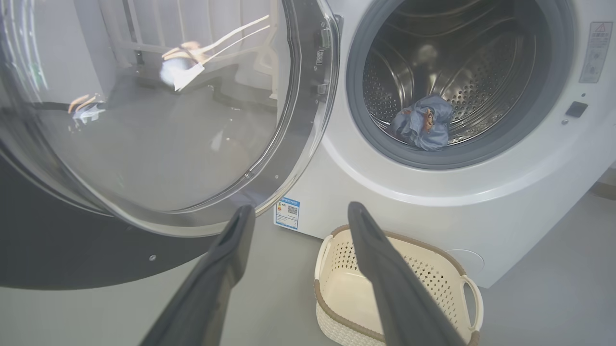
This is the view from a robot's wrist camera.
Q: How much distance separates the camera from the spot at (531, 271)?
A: 603mm
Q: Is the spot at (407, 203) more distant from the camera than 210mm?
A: Yes
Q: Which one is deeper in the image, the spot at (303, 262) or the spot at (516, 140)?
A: The spot at (303, 262)
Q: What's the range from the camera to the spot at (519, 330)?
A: 475mm
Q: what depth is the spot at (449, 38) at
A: 550mm
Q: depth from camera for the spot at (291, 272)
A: 560mm
